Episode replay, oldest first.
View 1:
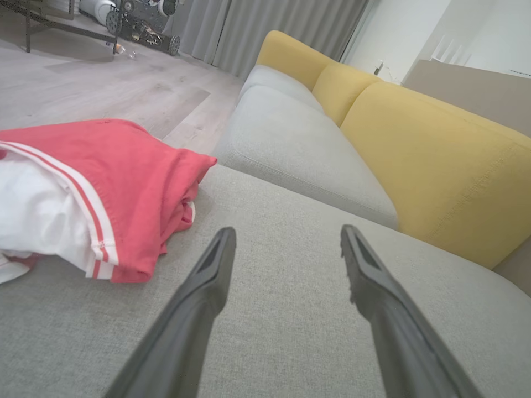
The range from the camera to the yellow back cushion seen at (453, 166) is 71.5 centimetres.
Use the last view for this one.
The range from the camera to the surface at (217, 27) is 329.1 centimetres.
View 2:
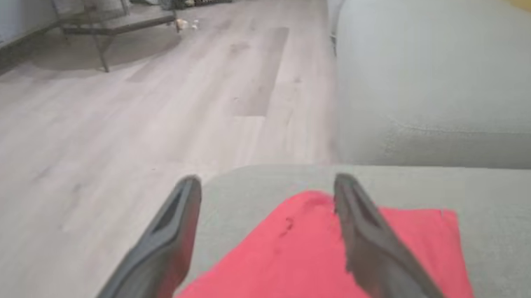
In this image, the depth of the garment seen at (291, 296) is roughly 19.6 centimetres.
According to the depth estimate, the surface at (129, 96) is 149.9 centimetres from the camera.
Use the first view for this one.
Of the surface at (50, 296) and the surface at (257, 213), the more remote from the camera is the surface at (257, 213).
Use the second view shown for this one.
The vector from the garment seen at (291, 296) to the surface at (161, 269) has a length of 13.9 centimetres.
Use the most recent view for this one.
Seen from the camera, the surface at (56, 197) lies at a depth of 97.0 centimetres.
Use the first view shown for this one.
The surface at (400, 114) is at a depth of 108.2 centimetres.
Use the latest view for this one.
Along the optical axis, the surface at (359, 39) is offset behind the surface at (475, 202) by 58.9 centimetres.
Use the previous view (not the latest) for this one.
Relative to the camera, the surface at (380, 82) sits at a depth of 149.6 centimetres.
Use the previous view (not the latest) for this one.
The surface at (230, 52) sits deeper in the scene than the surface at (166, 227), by 317.2 centimetres.
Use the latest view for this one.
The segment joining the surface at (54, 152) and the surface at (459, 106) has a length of 121.0 centimetres.
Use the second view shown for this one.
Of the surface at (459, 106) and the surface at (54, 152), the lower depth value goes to the surface at (459, 106).
